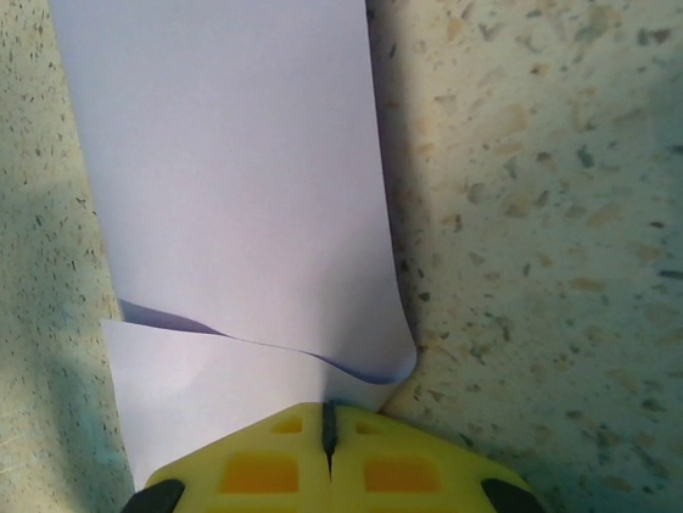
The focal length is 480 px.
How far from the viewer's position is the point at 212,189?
0.109m

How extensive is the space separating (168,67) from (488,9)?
0.249 ft

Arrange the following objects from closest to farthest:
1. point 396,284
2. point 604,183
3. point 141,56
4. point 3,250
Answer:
point 604,183, point 396,284, point 141,56, point 3,250

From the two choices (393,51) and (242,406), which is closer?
(393,51)

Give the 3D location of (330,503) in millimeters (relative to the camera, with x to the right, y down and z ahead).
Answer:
(-1, 30, 58)

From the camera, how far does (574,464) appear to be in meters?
0.067

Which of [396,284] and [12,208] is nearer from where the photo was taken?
[396,284]

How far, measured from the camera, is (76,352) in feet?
0.573

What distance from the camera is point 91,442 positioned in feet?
0.597

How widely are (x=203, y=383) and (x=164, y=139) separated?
0.065 m

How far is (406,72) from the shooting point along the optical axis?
0.071m

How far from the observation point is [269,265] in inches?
4.00

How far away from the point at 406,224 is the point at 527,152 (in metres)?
0.021

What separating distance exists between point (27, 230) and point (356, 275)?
16.1cm

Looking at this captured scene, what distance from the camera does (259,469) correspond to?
71mm

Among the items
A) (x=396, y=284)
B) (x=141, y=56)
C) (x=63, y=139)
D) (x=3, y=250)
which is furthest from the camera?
(x=3, y=250)

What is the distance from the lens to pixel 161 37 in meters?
0.107

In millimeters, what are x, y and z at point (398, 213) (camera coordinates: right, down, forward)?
(9, -7, 77)

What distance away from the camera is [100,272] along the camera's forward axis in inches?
5.86

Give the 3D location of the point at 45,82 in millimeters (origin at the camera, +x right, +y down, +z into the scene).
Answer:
(-95, -56, 148)

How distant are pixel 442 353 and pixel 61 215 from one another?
0.468 ft

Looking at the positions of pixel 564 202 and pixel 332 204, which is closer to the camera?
pixel 564 202

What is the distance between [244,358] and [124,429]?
76mm
